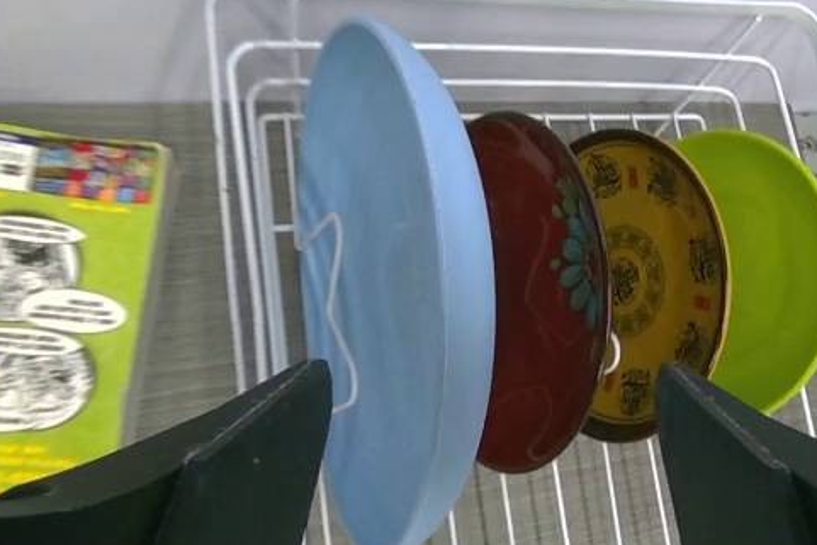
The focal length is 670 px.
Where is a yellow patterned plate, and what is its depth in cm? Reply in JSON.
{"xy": [658, 213], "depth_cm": 31.0}
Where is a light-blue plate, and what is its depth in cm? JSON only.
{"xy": [389, 167], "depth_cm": 24.3}
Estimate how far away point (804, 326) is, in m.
0.295
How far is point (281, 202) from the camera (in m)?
0.359
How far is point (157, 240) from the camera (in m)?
0.318
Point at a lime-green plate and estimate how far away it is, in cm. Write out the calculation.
Location: (787, 255)
Edge pixels: (750, 132), (789, 399)
Apparent size = sqrt((789 - 750)**2 + (399 - 132)**2) = 270 px
Real size ~ 13.0 cm
Distance from the camera = focal length * real size / apparent size = 670 * 13.0 / 270 = 32.3 cm
